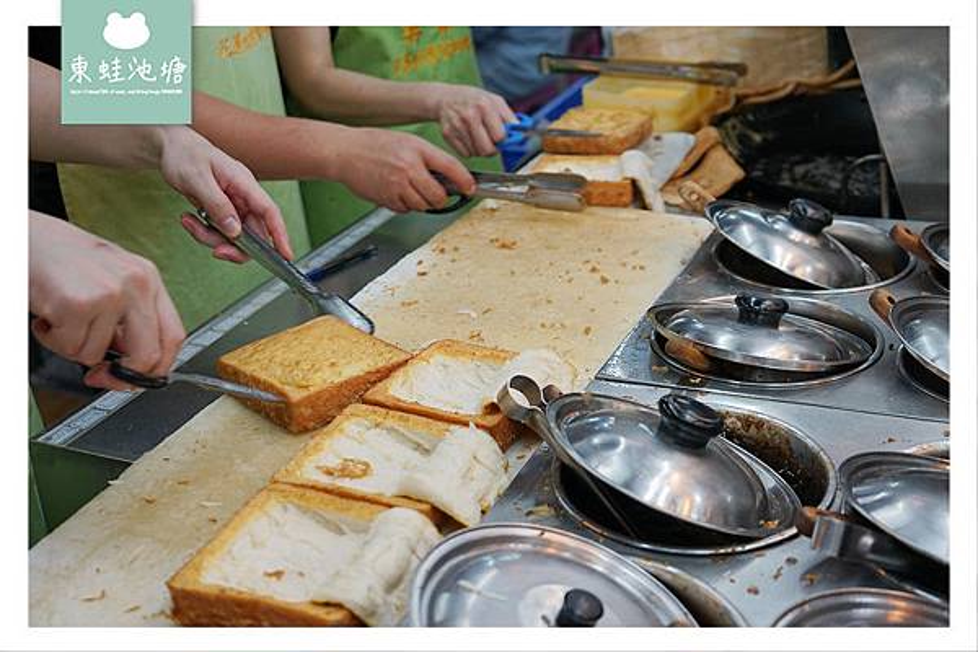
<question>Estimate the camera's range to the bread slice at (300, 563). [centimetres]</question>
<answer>About 102.0 centimetres</answer>
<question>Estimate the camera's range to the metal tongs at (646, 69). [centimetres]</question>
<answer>About 195.3 centimetres</answer>
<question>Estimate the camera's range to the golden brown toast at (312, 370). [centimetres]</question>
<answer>About 123.3 centimetres</answer>
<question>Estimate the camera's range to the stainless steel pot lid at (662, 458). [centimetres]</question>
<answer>About 105.6 centimetres</answer>
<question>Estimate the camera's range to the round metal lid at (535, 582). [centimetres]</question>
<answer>About 96.8 centimetres</answer>
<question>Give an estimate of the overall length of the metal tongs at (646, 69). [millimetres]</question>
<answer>About 241 millimetres</answer>
